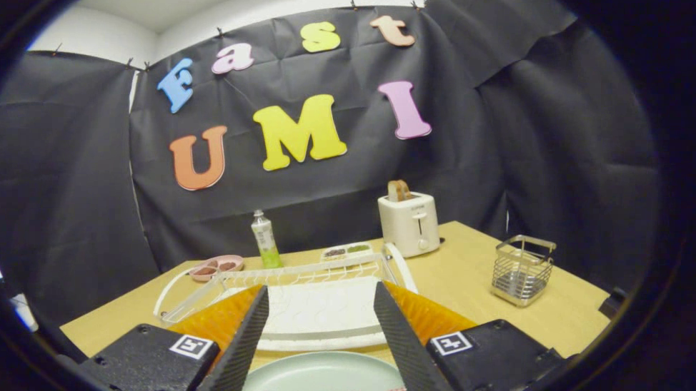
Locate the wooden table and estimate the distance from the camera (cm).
(472, 277), 37.6 cm
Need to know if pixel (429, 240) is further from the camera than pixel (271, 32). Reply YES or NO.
NO
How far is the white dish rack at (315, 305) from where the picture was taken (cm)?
Somewhere near 37.6 cm.
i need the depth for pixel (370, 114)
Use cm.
91.5 cm from the camera.
